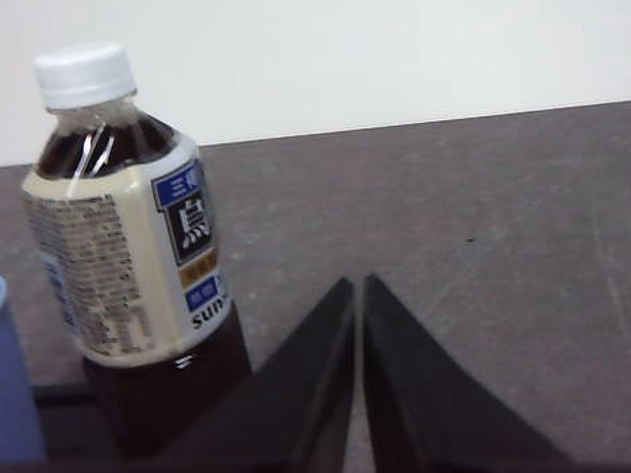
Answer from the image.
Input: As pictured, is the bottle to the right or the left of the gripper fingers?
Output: Left.
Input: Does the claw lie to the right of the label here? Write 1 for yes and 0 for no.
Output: 1
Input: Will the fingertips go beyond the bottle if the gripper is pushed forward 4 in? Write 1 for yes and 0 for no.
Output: 1
